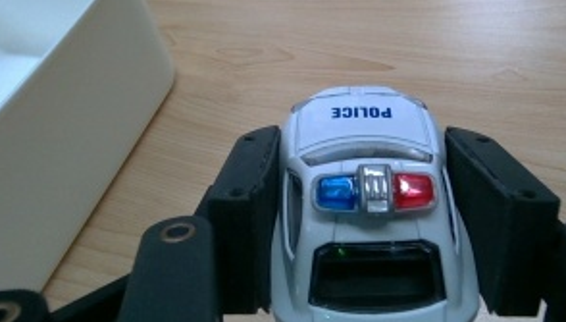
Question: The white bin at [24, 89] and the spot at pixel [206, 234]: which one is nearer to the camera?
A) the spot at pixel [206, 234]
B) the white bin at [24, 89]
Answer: A

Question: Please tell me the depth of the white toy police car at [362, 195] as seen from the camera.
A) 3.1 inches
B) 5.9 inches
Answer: A

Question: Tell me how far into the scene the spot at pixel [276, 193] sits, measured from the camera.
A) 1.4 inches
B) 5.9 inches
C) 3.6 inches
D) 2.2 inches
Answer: C

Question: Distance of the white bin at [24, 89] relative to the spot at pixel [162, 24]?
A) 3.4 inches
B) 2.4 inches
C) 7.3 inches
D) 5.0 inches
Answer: C

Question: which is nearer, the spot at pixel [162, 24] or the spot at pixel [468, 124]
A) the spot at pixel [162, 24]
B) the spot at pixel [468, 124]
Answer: B

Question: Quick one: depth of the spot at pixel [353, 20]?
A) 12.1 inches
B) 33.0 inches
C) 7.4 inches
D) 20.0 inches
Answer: A

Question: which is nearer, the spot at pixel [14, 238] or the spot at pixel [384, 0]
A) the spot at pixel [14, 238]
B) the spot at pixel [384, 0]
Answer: A

